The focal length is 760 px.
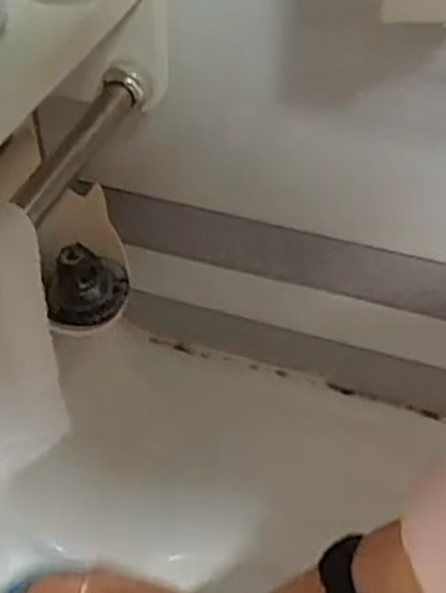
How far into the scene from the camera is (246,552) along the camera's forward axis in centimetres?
58.5

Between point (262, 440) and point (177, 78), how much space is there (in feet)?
0.96

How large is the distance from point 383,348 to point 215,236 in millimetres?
154

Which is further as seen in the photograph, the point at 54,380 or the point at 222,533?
the point at 222,533

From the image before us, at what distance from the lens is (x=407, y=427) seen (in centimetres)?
61.0

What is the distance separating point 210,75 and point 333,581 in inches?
12.57

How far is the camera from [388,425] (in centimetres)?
61.3

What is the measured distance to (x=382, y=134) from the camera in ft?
1.49

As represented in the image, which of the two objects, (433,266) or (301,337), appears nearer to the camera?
(433,266)

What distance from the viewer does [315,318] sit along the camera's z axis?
0.58 meters

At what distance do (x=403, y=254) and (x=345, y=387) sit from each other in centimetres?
14.7

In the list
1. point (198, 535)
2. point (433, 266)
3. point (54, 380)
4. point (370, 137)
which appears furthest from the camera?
point (198, 535)

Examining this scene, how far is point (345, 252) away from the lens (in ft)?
1.74

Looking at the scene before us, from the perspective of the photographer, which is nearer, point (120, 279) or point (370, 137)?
point (370, 137)

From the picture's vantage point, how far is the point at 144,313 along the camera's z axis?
641 millimetres

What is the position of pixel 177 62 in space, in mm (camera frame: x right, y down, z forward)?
(-29, -152, 488)

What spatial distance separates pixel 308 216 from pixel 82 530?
289 mm

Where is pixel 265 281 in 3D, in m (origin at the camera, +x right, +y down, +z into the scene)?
(0.031, -0.011, 0.570)

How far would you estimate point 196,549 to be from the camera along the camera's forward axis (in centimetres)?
58.3

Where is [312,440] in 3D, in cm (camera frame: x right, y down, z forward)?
(7.2, 11.7, 61.6)

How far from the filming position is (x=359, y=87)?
1.453ft

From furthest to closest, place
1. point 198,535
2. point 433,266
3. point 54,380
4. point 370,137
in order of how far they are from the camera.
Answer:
point 198,535 > point 433,266 > point 370,137 > point 54,380

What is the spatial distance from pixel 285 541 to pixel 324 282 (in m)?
0.20
